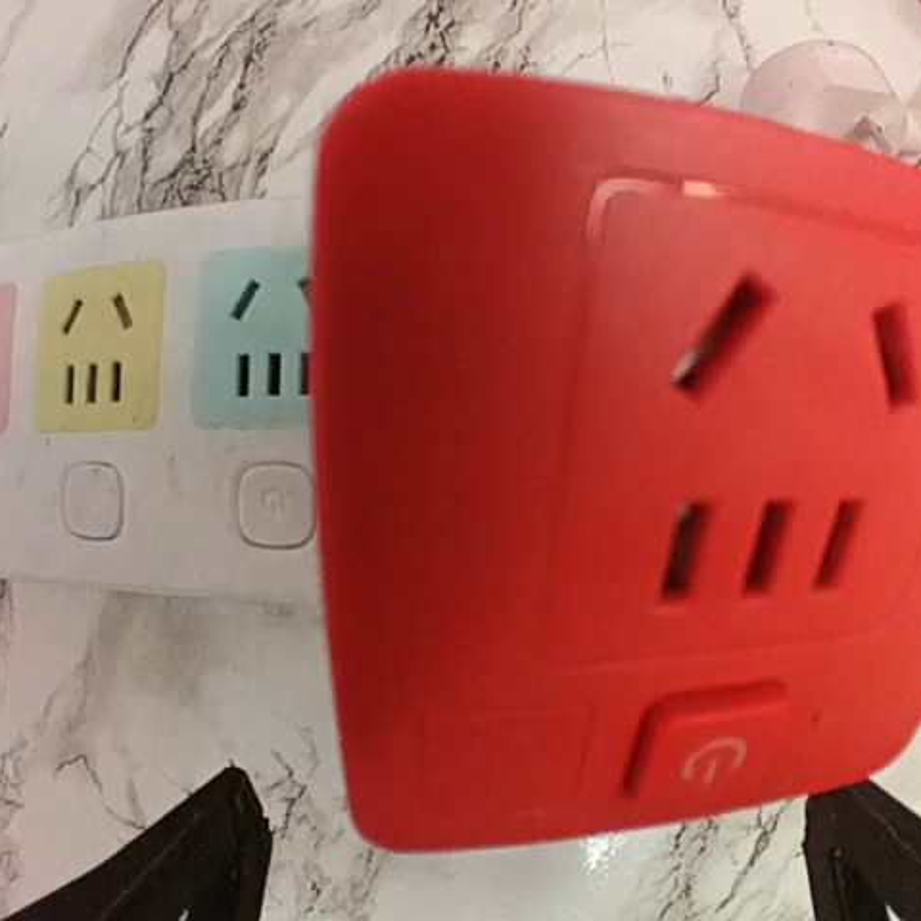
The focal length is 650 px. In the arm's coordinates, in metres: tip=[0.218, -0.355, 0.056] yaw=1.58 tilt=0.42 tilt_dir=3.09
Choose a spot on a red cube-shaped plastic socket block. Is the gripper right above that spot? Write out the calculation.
Red cube-shaped plastic socket block: pixel (689, 384)
Going straight down, the gripper lands at: (528, 702)
Error right in the picture ≈ 0.009 m
Error up in the picture ≈ 0.059 m
Picture right, in the arm's axes = (cos(yaw), sin(yaw)) = (cos(1.58), sin(1.58)) = (-0.009, 1.000)
Picture up, in the arm's axes = (-sin(yaw), cos(yaw)) = (-1.000, -0.009)
Move = error right · picture right + error up · picture up = 0.009 · (-0.009, 1.000) + 0.059 · (-1.000, -0.009) = (-0.059, 0.008) m
Goal = tip + move = (0.218, -0.355) + (-0.059, 0.008) = (0.159, -0.347) m
Distance to move = √((-0.059)² + 0.008²) = 0.060 m
Lined up (within 0.02 m)? 0.060 ≥ 0.02, so no
